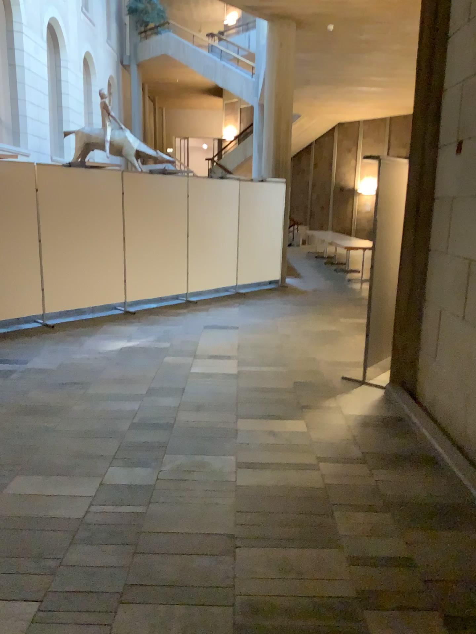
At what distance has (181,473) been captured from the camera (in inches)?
121

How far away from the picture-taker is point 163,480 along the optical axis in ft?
9.77

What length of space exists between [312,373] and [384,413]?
883 millimetres

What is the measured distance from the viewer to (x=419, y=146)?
4.03m

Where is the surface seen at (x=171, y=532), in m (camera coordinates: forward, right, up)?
(2.51, -0.31, -1.06)

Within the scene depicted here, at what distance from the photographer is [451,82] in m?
3.74

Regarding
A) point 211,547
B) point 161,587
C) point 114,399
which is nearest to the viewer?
point 161,587

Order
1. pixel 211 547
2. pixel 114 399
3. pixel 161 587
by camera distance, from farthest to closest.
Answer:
pixel 114 399 > pixel 211 547 > pixel 161 587

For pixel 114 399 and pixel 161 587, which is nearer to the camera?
pixel 161 587

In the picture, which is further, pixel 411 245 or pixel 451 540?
pixel 411 245

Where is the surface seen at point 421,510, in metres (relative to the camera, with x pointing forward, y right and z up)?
(2.73, 0.96, -1.04)

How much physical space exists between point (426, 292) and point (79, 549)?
309cm

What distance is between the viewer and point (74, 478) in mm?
2963

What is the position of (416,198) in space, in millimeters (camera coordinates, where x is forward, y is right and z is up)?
(4082, 1392, 869)

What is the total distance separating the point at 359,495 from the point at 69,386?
2.50 meters

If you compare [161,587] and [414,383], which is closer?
[161,587]

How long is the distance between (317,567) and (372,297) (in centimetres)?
283

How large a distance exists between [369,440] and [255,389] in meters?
1.15

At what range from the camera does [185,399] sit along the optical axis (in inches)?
163

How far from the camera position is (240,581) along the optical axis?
2.19 m

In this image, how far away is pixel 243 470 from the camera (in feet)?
10.2

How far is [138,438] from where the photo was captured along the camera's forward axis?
3.48 metres

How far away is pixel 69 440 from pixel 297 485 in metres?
1.51
